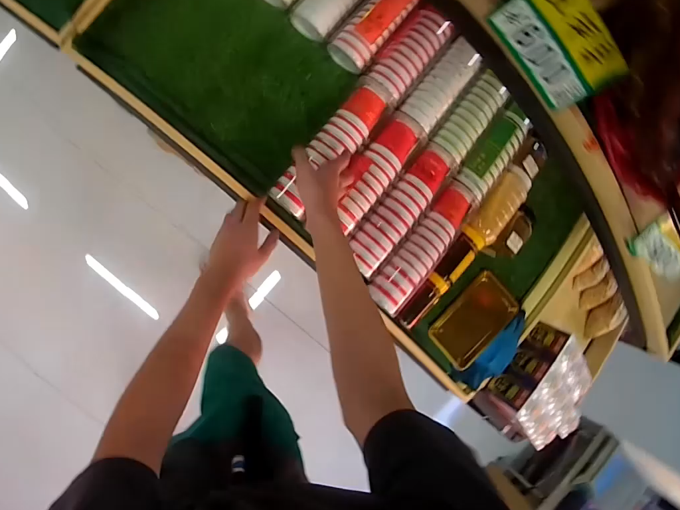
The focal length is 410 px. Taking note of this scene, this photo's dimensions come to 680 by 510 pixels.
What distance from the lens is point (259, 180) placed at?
2.402 feet

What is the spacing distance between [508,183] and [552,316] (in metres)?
0.59

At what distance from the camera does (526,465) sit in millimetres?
2173

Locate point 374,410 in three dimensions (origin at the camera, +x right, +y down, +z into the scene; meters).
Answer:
(0.047, 0.171, 0.438)

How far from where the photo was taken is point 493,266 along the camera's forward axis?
93.4 centimetres

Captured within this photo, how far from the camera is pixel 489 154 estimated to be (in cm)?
78.4

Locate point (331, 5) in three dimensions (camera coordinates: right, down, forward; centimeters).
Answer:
(1.5, -44.6, 65.0)

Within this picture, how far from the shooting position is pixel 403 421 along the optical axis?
1.278 ft

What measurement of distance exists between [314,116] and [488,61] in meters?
0.40

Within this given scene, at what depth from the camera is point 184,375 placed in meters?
0.42

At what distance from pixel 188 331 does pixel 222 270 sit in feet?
0.33

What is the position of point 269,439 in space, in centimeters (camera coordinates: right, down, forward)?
(-9.7, 30.0, 61.3)

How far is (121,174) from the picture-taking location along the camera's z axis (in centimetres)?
173.5

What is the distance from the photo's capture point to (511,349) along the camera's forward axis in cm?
92.5

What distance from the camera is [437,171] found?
76.8 centimetres
